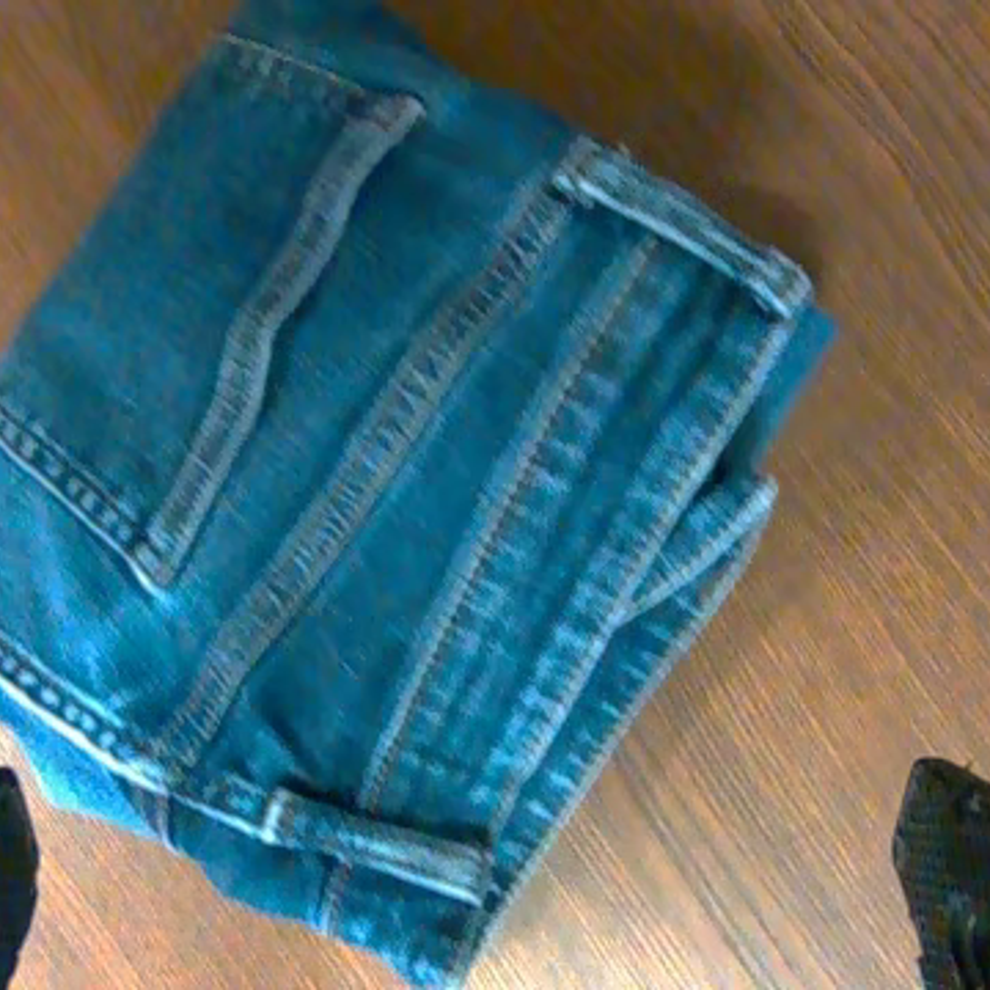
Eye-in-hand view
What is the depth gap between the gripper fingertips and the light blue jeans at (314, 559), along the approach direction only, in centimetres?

approx. 13.3 cm

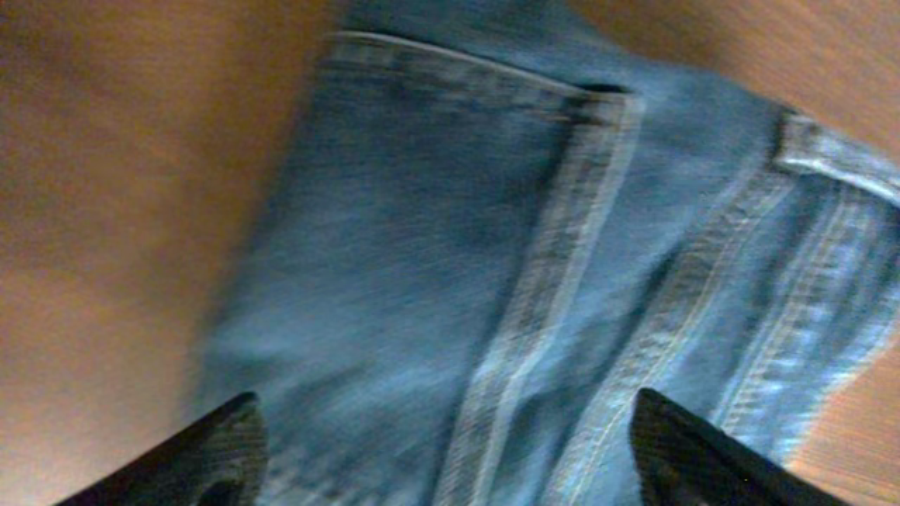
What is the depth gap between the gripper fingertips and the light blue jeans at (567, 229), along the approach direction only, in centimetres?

approx. 8.8 cm

